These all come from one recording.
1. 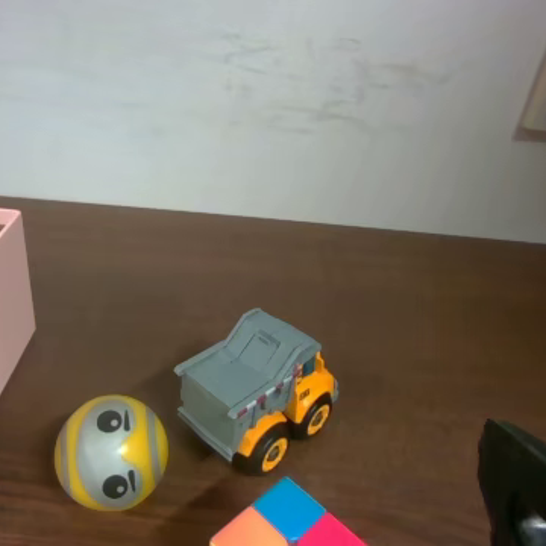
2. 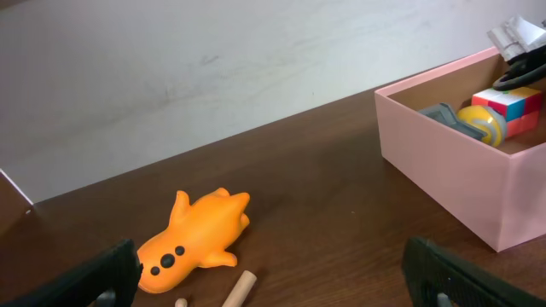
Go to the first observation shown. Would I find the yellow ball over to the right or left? left
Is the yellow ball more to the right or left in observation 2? right
